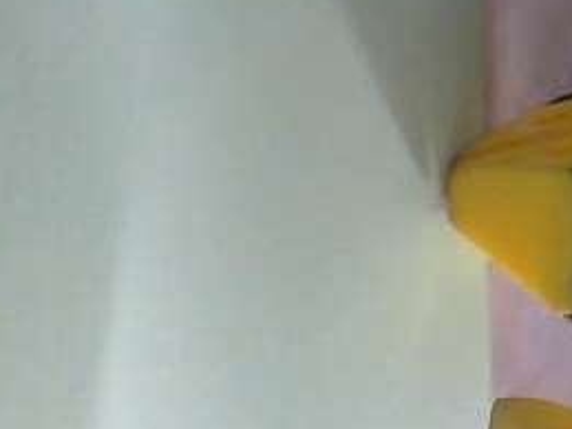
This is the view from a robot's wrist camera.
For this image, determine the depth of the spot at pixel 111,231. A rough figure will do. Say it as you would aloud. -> thirteen centimetres
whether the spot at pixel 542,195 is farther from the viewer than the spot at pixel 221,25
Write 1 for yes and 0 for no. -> 1
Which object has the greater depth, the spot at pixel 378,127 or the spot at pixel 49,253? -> the spot at pixel 378,127
